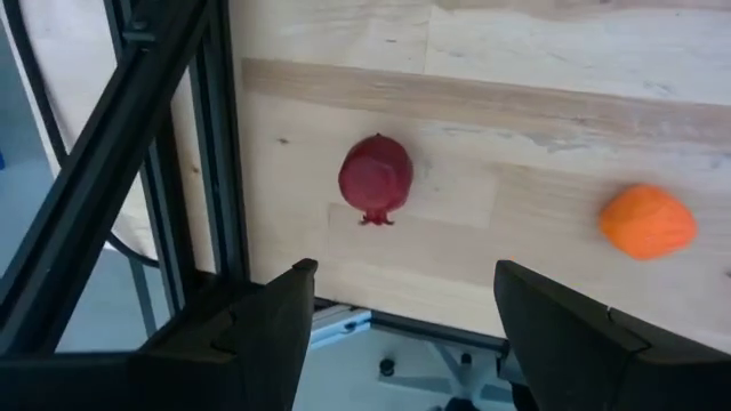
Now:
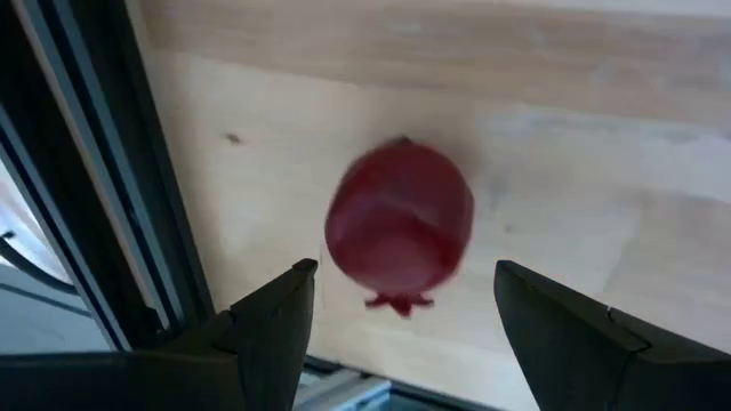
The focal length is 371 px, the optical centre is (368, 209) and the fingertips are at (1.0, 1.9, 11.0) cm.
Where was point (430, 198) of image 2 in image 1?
[391, 159]
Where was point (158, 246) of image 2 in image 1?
[228, 210]
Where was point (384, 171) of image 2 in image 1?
[368, 147]
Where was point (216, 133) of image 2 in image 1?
[272, 138]
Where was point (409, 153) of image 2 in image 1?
[380, 139]
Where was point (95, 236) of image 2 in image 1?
[178, 210]
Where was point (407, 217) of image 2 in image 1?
[380, 167]
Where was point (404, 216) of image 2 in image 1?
[379, 166]
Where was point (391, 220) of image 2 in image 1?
[372, 168]
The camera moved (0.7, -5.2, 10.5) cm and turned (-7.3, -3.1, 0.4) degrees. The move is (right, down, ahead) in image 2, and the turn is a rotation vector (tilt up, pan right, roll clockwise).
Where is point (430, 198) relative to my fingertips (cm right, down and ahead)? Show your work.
In image 1: (391, 159)
Lens distortion: small
Without the rotation = (391, 159) rotated by (7.3, 3.1, -0.4) degrees = (412, 109)
Shift in y = 109 - 198 = -89 px
Pixels from centre = 109 - 209 = -100 px
Depth = (focal length * move down - pixels from centre * move ahead) / shift = (371 * (-5.2) - (-100) * 10.5) / (-89) = (-1929.2 - (-1050)) / (-89) = -879.2 / (-89) = 9.9 cm
Right of the camera = (x - centre x) * depth / focal length = (430 - 368) * 9.9 / 371 = 1.7 cm
Down from the camera = (y - centre y) * depth / focal length = (198 - 209) * 9.9 / 371 = -0.3 cm
From the fingertips = (right, down, depth) - fingertips = (1.7, -0.3, 9.9) - (1.0, 1.9, 11.0) = (0.7, -2.2, -1.1) cm
Would closing now pinch that exact spot? no
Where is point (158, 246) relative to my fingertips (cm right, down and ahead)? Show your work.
In image 1: (228, 210)
Lens distortion: small
Without the rotation = (228, 210) rotated by (7.3, 3.1, -0.4) degrees = (249, 164)
Shift in x = 249 - 158 = 91 px
Pixels from centre = 249 - 368 = -119 px
Depth = (focal length * move right - pixels from centre * move ahead) / shift = (371 * 0.7 - (-119) * 10.5) / 91 = (259.7 - (-1249.5)) / 91 = 1509.2 / 91 = 16.6 cm
Right of the camera = (x - centre x) * depth / focal length = (158 - 368) * 16.6 / 371 = -9.4 cm
Down from the camera = (y - centre y) * depth / focal length = (246 - 209) * 16.6 / 371 = 1.7 cm
From the fingertips = (right, down, depth) - fingertips = (-9.4, 1.7, 16.6) - (1.0, 1.9, 11.0) = (-10.4, -0.2, 5.6) cm
Would closing now pinch that exact spot? no
